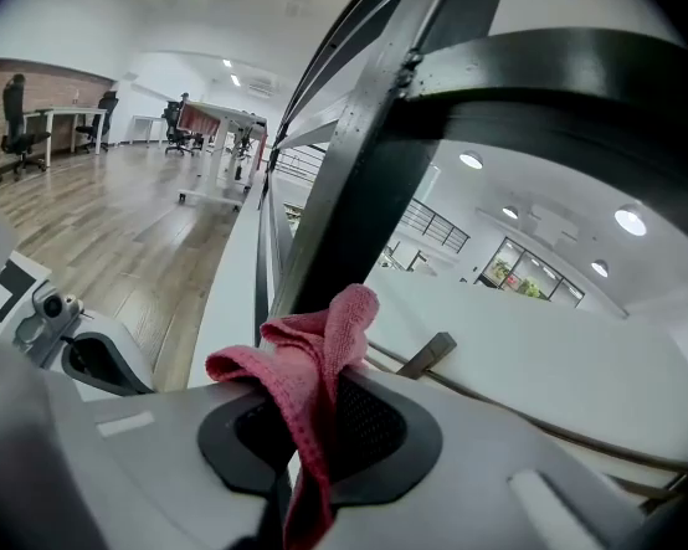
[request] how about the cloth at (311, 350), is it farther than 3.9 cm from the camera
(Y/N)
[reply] Y
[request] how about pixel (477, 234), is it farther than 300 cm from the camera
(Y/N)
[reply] Y
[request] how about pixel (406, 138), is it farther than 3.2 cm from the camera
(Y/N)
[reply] Y
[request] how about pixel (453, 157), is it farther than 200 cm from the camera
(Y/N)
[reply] Y
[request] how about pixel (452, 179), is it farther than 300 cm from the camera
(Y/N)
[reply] Y
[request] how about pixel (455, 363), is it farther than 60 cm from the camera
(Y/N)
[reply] Y
